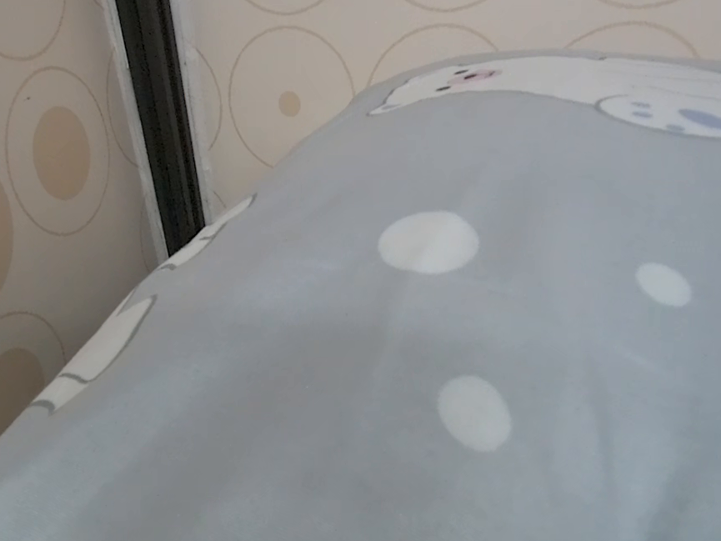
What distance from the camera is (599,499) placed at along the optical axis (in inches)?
3.79

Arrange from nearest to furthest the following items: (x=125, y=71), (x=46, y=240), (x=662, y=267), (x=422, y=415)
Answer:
(x=422, y=415), (x=662, y=267), (x=46, y=240), (x=125, y=71)

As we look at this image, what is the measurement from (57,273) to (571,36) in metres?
0.35

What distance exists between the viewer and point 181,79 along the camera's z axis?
428mm

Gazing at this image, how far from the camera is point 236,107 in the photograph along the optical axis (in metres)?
0.45

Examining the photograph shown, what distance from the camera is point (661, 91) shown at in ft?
0.68

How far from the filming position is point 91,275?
392mm

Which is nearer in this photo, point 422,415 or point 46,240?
point 422,415

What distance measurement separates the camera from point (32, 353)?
1.108ft

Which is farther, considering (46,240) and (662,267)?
(46,240)

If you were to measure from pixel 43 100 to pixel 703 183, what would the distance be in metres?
0.35

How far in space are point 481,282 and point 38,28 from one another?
0.33 m

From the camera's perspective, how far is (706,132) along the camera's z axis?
18.1 centimetres

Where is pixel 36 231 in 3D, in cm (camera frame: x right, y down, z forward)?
(-20.9, -2.4, 33.5)

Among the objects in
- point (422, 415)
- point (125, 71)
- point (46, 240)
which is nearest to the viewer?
point (422, 415)

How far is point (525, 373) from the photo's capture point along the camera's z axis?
111 mm

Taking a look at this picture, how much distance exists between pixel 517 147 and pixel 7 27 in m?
0.30

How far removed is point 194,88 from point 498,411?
15.96 inches

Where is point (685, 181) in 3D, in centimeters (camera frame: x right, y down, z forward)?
(7.8, -1.9, 15.7)

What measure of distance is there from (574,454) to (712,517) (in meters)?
0.02

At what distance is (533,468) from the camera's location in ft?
0.32

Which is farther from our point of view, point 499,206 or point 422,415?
point 499,206

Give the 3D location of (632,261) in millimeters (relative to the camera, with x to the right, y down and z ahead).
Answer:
(57, -1, 132)
